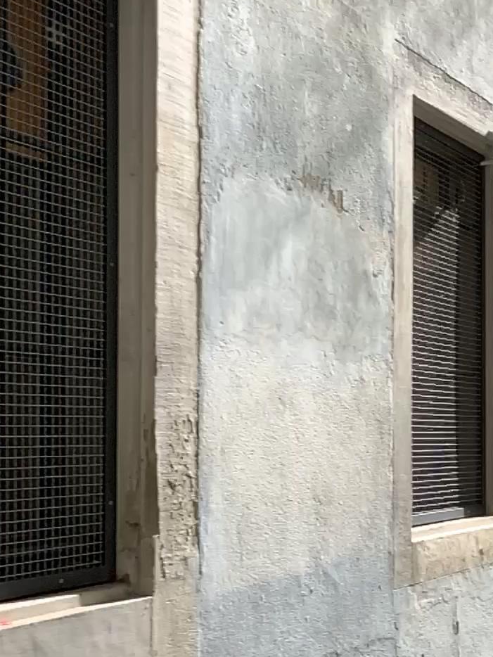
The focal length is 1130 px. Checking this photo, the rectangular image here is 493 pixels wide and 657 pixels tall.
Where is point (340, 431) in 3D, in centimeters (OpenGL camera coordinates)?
(24, -26, -284)

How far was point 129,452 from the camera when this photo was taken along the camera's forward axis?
2.18m

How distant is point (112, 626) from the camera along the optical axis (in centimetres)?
206

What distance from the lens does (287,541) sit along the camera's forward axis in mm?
2592

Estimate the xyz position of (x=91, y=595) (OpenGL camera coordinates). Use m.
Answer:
(-0.29, -0.49, -2.07)

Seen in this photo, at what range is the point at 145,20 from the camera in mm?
2260

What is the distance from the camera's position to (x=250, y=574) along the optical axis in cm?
246

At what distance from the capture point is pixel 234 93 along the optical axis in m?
2.48

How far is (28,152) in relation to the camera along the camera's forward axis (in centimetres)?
214

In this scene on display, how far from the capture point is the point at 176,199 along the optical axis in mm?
2270

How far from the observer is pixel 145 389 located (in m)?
2.19
